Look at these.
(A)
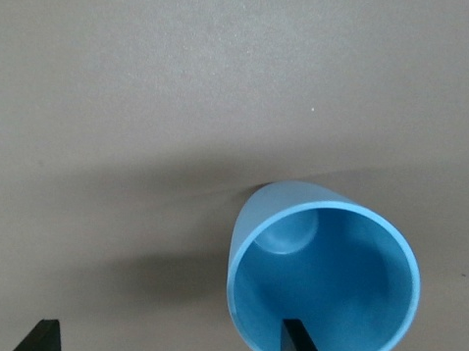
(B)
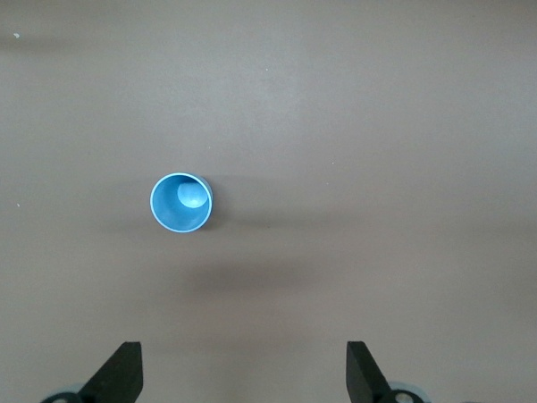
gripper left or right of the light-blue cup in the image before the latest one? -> left
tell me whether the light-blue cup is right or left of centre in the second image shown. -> left
